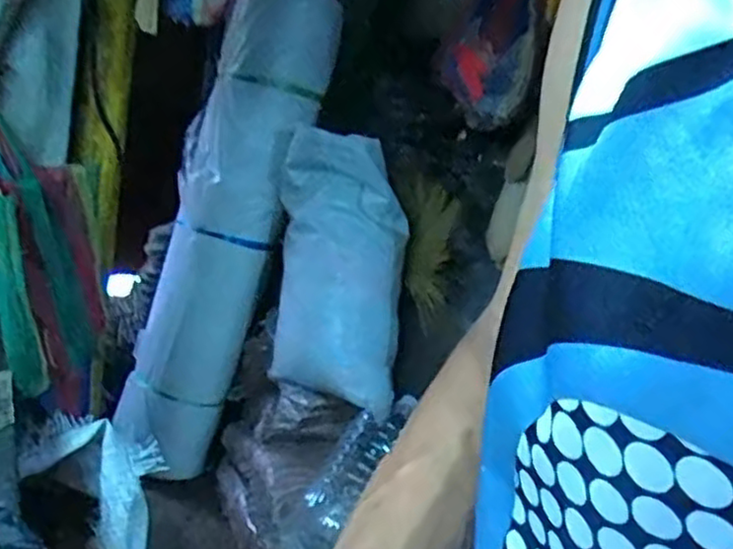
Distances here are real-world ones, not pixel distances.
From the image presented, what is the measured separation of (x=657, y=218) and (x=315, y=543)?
1.431 metres

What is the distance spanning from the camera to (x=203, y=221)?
1874mm

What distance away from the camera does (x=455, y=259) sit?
1.863 meters

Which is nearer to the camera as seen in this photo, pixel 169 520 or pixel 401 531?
pixel 401 531

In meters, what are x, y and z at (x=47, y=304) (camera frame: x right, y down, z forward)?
(-0.394, 0.037, 0.867)

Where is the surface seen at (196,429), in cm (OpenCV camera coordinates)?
(-48.4, 44.2, 202.1)

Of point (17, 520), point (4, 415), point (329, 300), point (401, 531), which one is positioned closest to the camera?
point (401, 531)

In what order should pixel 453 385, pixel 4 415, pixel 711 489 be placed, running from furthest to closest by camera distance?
pixel 4 415 → pixel 453 385 → pixel 711 489

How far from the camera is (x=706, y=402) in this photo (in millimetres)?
169

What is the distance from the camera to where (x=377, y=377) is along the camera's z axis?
5.975 ft

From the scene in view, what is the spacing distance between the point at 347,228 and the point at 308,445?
1.893ft

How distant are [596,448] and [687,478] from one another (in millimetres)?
27

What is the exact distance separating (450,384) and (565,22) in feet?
3.973

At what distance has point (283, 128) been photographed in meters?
1.865

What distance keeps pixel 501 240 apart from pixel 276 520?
0.810m

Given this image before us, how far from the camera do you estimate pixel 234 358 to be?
203.8 centimetres

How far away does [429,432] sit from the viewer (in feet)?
1.262

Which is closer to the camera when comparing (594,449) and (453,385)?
(594,449)

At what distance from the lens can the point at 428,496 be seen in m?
0.351

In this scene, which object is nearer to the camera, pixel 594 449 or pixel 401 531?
pixel 594 449

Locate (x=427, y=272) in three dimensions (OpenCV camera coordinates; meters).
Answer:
(0.163, -0.005, 1.916)

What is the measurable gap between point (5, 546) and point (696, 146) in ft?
1.838

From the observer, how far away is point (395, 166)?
1.969 m
